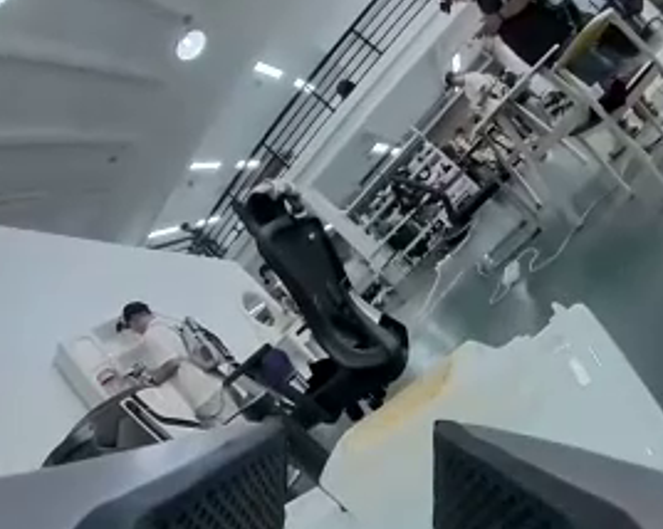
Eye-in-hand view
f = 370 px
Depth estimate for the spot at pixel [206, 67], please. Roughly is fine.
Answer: About 6.2 metres.
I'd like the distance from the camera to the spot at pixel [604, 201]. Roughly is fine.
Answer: About 1.6 metres.
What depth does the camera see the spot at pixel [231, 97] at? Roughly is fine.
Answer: About 6.8 metres.
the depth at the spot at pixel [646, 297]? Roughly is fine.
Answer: About 0.9 metres.
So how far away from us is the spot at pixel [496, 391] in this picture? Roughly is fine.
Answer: About 0.3 metres.
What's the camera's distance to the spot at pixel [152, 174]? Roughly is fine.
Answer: About 7.1 metres.
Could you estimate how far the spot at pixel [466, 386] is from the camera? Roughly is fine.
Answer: About 0.3 metres.
